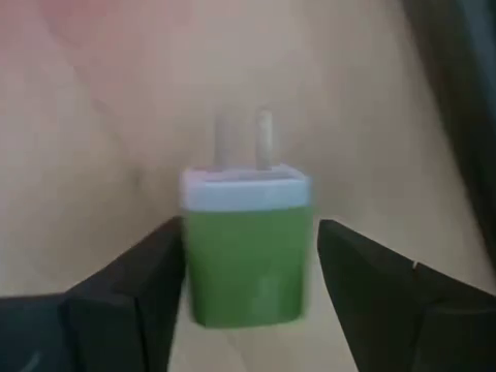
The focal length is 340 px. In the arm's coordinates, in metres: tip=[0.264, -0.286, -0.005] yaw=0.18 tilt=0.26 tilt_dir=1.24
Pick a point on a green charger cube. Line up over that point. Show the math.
Green charger cube: pixel (247, 248)
Spot straight below the gripper: (254, 239)
Error right in the picture ≈ -0.006 m
Error up in the picture ≈ 0.004 m
Picture right, in the arm's axes = (cos(yaw), sin(yaw)) = (cos(0.18), sin(0.18)) = (0.984, 0.179)
Picture up, in the arm's axes = (-sin(yaw), cos(yaw)) = (-0.179, 0.984)
Move = error right × picture right + error up × picture up = -0.006 × (0.984, 0.179) + 0.004 × (-0.179, 0.984) = (-0.007, 0.003) m
Goal = tip + move = (0.264, -0.286) + (-0.007, 0.003) = (0.257, -0.283) m
Length of the move = √((-0.007)² + 0.003²) = 0.008 m
Lined up to begin with (within 0.02 m)? 0.008 < 0.02, so yes
